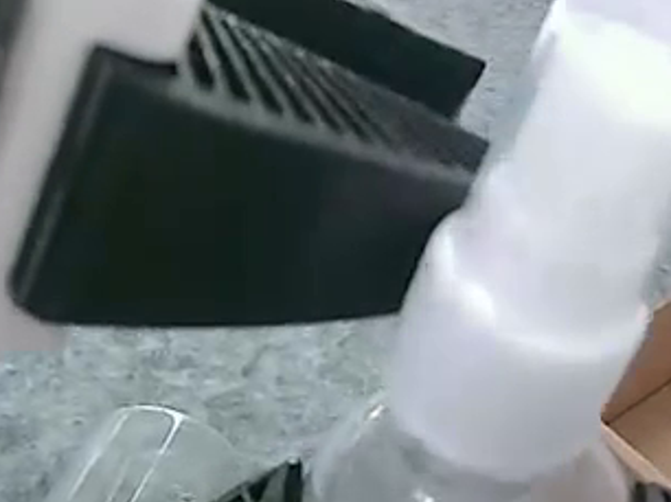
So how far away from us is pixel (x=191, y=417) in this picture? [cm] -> Somewhere near 28.9 cm.
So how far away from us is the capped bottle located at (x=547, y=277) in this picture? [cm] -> Somewhere near 9.2 cm.
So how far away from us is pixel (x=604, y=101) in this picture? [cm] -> Somewhere near 8.5 cm.
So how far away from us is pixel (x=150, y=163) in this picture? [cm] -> Somewhere near 7.5 cm.
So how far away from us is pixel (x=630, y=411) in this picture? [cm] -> Somewhere near 30.9 cm.
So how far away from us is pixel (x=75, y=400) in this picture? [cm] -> Somewhere near 28.9 cm.
